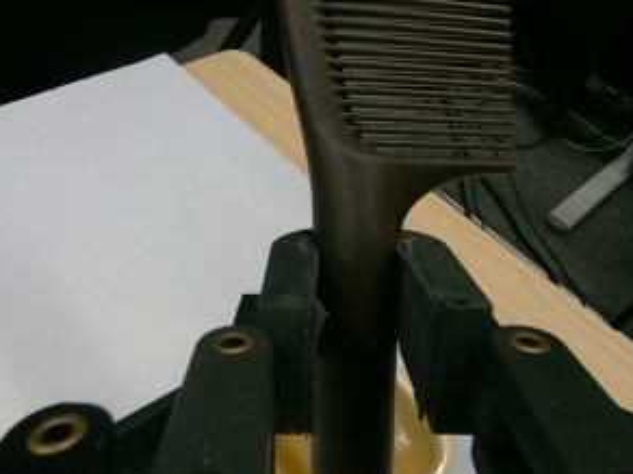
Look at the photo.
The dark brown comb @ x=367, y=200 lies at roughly 8 cm from the camera.
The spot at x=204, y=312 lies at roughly 32 cm from the camera.
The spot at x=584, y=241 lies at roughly 127 cm from the camera.
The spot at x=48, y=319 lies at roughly 30 cm from the camera.
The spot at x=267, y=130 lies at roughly 46 cm from the camera.
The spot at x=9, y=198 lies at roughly 36 cm from the camera.
